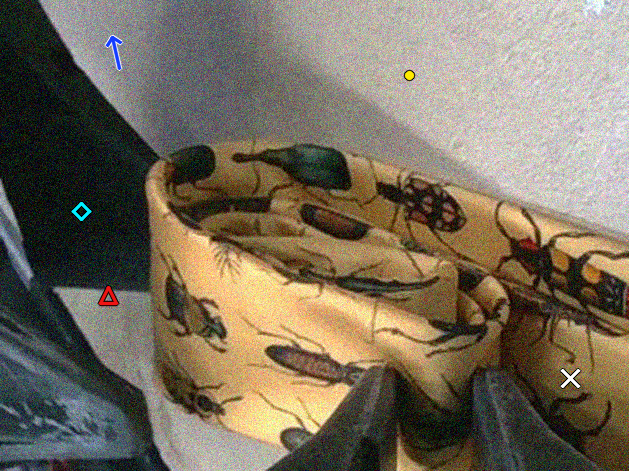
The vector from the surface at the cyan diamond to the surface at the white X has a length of 5.9 in.
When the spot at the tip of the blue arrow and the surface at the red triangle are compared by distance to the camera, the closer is the spot at the tip of the blue arrow.
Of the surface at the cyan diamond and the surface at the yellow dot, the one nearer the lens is the surface at the yellow dot.
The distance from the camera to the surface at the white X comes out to 5.2 in.
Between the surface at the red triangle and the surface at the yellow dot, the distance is 8.3 in.
